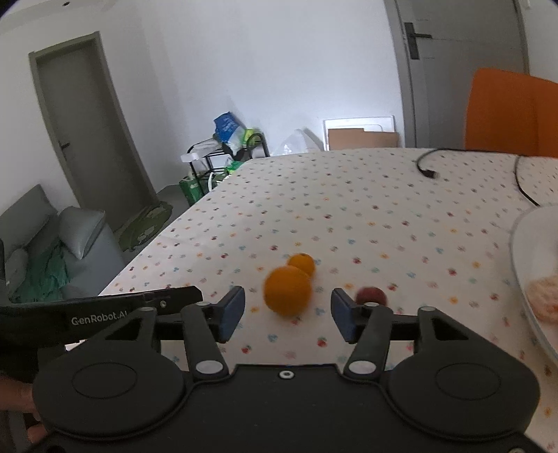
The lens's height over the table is 16.5 cm.
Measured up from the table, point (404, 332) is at 8.0 cm.
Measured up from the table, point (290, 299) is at 2.6 cm.
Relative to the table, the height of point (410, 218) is 0.0 cm.
